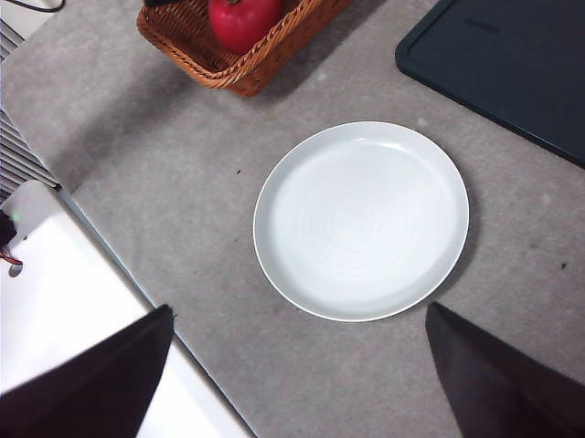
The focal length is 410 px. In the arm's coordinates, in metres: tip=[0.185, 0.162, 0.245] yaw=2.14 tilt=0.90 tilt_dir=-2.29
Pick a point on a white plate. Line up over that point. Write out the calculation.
White plate: at (361, 220)
Spot straight below the gripper: (396, 386)
Error right in the image: about -0.015 m
Error up in the image: about 0.136 m
Image right, in the arm's axes = (cos(yaw), sin(yaw)) = (cos(2.14), sin(2.14)) = (-0.539, 0.842)
Image up, in the arm's axes = (-sin(yaw), cos(yaw)) = (-0.842, -0.539)
Move = error right * image right + error up * image up = -0.015 * (-0.539, 0.842) + 0.136 * (-0.842, -0.539) = (-0.106, -0.086) m
Target = tip + move = (0.185, 0.162) + (-0.106, -0.086) = (0.079, 0.076) m
Distance to move = sqrt((-0.106)^2 + (-0.086)^2) = 0.136 m
Lined up before moving (within 0.02 m)? 0.136 >= 0.02, so no
